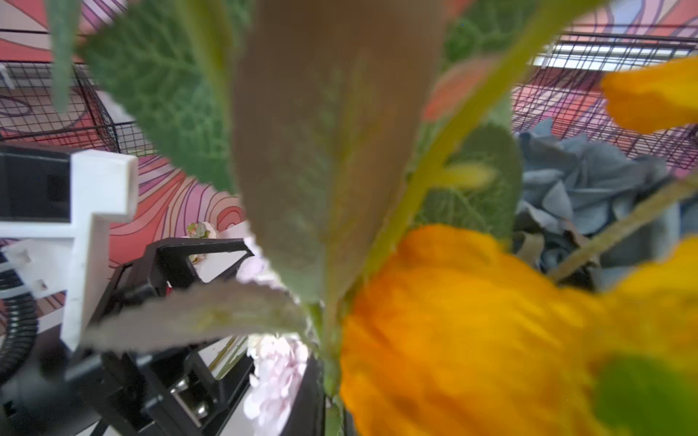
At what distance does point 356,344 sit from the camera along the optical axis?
0.255 feet

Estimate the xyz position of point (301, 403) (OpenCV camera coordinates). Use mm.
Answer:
(-9, 46, 65)

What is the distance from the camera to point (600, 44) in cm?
30.9

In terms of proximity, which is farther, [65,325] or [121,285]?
[121,285]

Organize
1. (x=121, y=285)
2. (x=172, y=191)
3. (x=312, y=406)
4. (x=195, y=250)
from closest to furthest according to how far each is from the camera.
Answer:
1. (x=312, y=406)
2. (x=121, y=285)
3. (x=195, y=250)
4. (x=172, y=191)

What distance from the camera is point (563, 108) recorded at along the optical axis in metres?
0.383

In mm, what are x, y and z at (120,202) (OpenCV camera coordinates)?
(-104, -7, 119)

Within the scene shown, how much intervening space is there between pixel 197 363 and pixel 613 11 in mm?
582

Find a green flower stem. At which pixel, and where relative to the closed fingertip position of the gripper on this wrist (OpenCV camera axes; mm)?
(332, 370), offset (0, -1, -10)

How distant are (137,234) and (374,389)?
2.359 feet

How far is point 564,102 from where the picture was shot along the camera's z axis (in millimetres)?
381

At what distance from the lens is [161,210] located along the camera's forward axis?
621 mm

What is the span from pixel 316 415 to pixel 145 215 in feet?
2.314

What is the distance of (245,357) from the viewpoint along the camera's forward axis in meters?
0.145

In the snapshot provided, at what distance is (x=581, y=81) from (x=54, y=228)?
1.915ft

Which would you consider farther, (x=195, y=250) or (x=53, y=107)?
(x=53, y=107)

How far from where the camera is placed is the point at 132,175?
0.401 feet

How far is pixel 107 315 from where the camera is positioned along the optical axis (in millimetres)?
137
